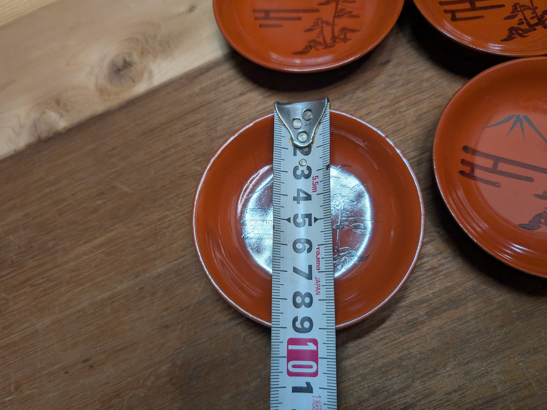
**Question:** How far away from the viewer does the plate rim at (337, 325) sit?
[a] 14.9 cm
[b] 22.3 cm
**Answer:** [a] 14.9 cm

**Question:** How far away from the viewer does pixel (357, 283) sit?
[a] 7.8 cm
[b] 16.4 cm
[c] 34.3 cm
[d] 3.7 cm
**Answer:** [b] 16.4 cm

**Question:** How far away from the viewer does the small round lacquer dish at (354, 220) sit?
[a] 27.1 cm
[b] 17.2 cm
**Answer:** [b] 17.2 cm

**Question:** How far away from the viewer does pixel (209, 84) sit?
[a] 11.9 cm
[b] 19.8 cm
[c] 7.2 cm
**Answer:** [b] 19.8 cm

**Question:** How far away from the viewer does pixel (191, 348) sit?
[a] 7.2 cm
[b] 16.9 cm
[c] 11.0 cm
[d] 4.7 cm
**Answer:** [b] 16.9 cm

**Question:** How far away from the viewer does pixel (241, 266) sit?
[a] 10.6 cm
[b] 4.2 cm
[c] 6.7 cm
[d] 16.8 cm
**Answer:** [d] 16.8 cm

